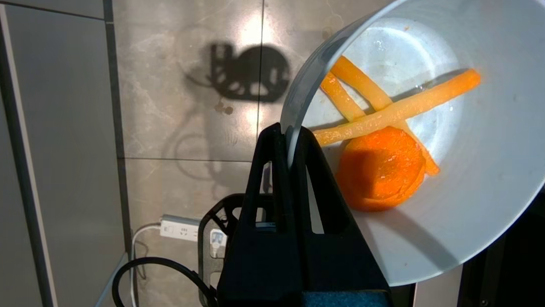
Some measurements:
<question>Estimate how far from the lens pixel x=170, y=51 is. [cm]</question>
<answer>82.2 centimetres.</answer>
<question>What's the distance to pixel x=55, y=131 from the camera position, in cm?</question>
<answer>The depth is 51.9 centimetres.</answer>
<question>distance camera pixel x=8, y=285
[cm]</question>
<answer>Close to 41.9 centimetres.</answer>
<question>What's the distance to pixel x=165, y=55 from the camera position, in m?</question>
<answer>0.824 metres from the camera.</answer>
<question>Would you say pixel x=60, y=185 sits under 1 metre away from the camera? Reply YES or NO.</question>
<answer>YES.</answer>
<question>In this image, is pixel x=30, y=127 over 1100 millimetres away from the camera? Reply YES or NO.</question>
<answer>NO.</answer>
